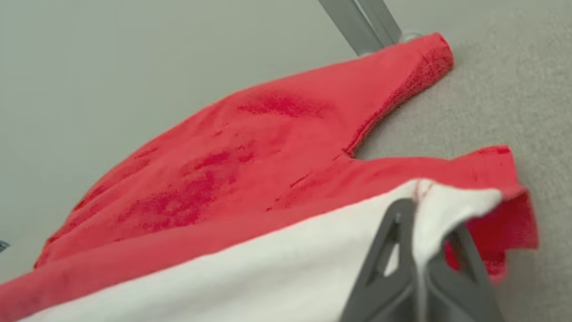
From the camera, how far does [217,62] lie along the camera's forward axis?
768mm

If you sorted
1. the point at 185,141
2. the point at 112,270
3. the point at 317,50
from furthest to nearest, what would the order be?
the point at 317,50, the point at 185,141, the point at 112,270

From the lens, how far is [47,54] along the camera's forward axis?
830mm

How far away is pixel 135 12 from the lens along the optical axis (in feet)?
2.426

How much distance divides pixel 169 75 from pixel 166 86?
2.3cm

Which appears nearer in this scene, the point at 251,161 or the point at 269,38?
the point at 251,161

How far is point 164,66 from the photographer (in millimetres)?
796

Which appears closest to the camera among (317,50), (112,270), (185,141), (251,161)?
(112,270)

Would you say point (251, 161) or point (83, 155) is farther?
point (83, 155)

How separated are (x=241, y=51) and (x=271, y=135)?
45.3cm

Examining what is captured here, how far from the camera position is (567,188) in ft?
0.587

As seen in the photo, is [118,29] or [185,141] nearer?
[185,141]

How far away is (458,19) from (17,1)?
0.611 m

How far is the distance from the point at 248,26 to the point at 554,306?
62.2cm

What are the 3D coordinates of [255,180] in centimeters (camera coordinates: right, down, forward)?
(-1.6, 1.2, 29.8)

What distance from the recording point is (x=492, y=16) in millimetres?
315

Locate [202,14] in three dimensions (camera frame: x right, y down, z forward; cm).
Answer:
(-11.0, -20.1, 71.5)

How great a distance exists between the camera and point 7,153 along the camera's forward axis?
1022mm

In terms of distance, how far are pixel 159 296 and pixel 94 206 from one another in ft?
0.639

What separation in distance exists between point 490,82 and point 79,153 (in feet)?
2.836

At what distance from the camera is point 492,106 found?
9.48 inches

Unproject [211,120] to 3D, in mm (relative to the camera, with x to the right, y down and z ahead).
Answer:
(-50, -28, 362)

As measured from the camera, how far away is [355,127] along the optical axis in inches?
11.42
